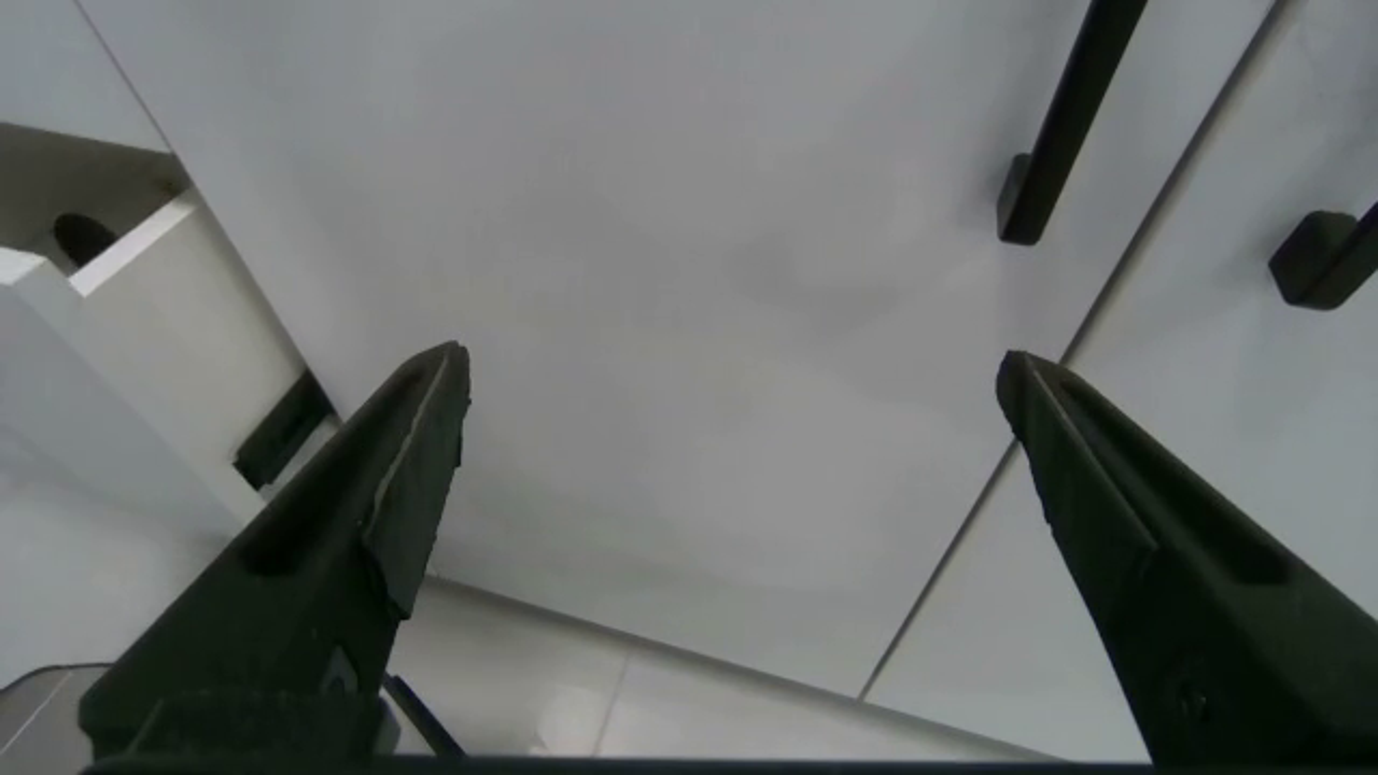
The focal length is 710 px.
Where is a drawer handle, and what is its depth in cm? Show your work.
Pixel: (1323, 261)
Edge pixels: (1323, 212), (1323, 308)
Size in pixels = 308 - 212 = 96 px
Actual size ≈ 2.9 cm
Distance from the camera = focal length * actual size / size in pixels = 710 * 2.9 / 96 = 21.4 cm
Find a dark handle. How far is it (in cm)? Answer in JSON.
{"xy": [1041, 168], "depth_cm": 21.2}
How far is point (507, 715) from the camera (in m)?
0.674
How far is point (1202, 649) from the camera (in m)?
0.075
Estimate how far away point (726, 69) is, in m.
0.231
